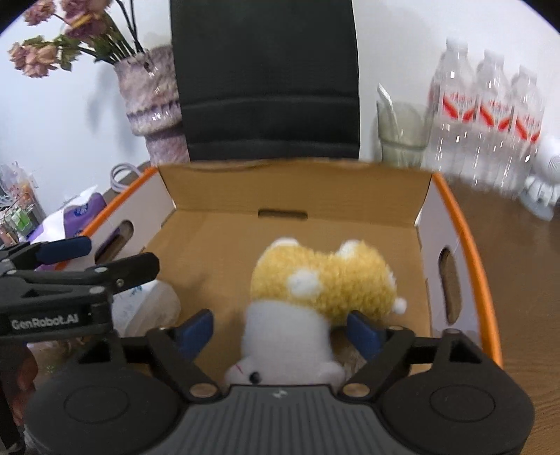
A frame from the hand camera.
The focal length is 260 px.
shallower of point (418, 197) and point (211, 230): Point (418, 197)
more distant: point (344, 214) or point (465, 183): Point (465, 183)
direct distance point (426, 138)–point (399, 249): 20 cm
estimated depth of point (426, 138): 31 cm
estimated depth of point (151, 229): 30 cm
camera depth of point (399, 249): 24 cm
